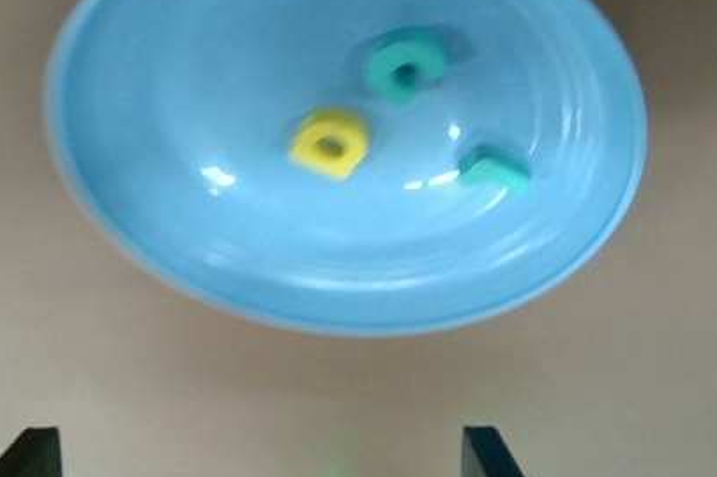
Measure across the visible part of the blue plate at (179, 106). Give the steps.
Real size ≈ 18.8 cm
Edge pixels: (46, 116), (645, 116)
Apparent size = 645 - 46 = 599 px
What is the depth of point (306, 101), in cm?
23.5
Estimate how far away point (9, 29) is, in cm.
23.6
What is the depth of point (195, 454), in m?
0.50
